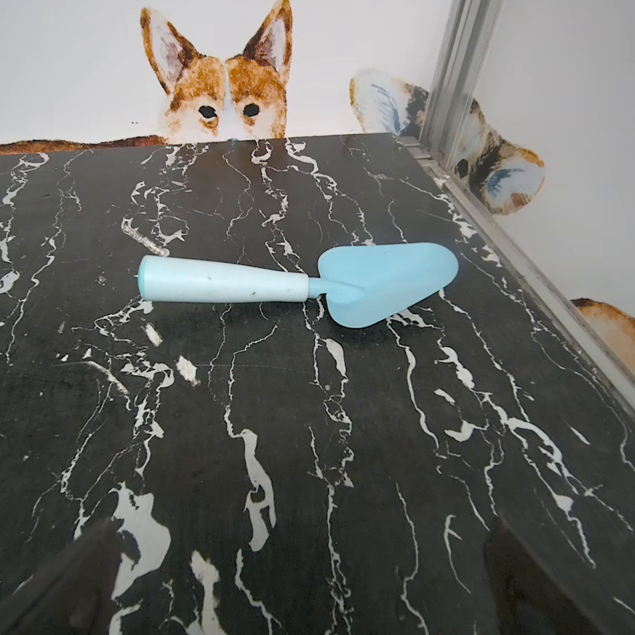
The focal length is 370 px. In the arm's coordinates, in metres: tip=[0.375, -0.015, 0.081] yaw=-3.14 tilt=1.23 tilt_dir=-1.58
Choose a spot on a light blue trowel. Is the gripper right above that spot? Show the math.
Light blue trowel: pixel (295, 285)
Spot straight below the gripper: (299, 596)
Error right in the picture: about -0.007 m
Error up in the picture: about 0.151 m
Picture right, in the arm's axes = (cos(yaw), sin(yaw)) = (cos(-3.14), sin(-3.14)) = (-1.000, -0.002)
Picture up, in the arm's axes = (-sin(yaw), cos(yaw)) = (0.002, -1.000)
Move = error right * picture right + error up * picture up = -0.007 * (-1.000, -0.002) + 0.151 * (0.002, -1.000) = (0.007, -0.151) m
Target = tip + move = (0.375, -0.015) + (0.007, -0.151) = (0.382, -0.166) m
Length of the move = sqrt(0.007^2 + (-0.151)^2) = 0.151 m
Lined up (within 0.02 m)? 0.151 >= 0.02, so no
